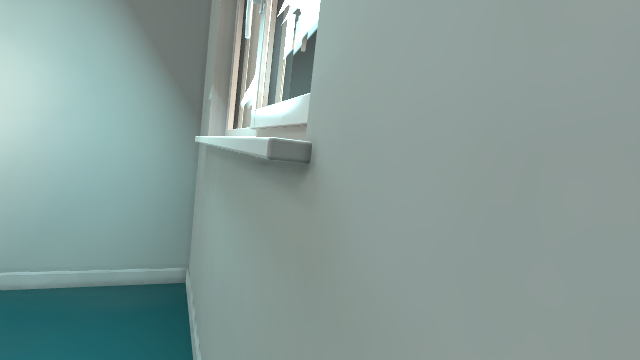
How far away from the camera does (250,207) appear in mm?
788

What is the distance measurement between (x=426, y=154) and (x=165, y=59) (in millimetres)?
2290

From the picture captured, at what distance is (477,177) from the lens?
0.216 m

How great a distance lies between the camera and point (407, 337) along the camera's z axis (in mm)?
266

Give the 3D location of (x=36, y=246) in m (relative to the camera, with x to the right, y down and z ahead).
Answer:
(-1.634, 0.383, 2.025)

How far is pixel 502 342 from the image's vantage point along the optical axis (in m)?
0.193

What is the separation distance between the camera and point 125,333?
5.545 feet

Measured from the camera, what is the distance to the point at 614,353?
14.6cm

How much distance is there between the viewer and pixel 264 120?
0.989 metres

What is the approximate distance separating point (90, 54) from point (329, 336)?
2289 millimetres

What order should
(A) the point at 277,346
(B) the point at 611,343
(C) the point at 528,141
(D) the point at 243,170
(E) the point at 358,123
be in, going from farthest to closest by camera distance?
(D) the point at 243,170, (A) the point at 277,346, (E) the point at 358,123, (C) the point at 528,141, (B) the point at 611,343

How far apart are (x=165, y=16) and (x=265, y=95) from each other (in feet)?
4.853

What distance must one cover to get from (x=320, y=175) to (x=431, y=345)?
0.243m

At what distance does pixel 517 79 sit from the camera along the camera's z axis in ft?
0.643

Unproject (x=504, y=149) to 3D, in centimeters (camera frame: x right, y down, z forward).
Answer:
(10.5, -1.7, 20.0)

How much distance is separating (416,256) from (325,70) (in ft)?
0.915

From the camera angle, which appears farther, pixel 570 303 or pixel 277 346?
pixel 277 346

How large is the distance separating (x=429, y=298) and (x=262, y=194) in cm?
49.3

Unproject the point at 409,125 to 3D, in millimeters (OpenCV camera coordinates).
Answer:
(72, -44, 282)

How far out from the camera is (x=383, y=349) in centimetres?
29.2

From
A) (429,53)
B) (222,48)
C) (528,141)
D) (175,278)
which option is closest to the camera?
(528,141)

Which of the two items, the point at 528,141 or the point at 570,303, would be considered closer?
the point at 570,303

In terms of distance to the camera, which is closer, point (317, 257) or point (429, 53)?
point (429, 53)
